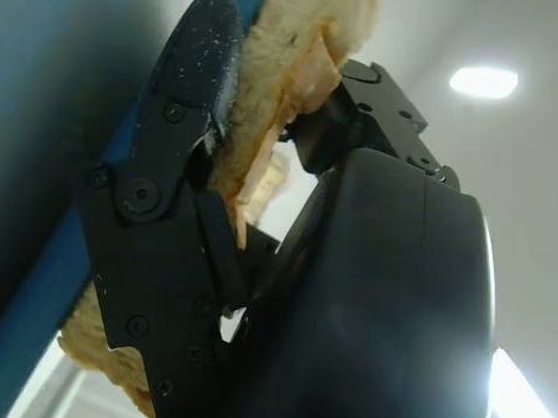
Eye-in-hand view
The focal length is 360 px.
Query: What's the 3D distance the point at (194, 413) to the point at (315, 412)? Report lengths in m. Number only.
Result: 0.029
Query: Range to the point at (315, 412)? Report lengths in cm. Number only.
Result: 5.6
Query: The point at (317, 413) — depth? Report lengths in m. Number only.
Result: 0.056
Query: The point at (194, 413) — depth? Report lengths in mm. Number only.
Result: 71
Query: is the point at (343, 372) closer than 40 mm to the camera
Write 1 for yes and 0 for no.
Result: 0
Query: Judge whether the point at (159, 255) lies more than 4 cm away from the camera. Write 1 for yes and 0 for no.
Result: 1
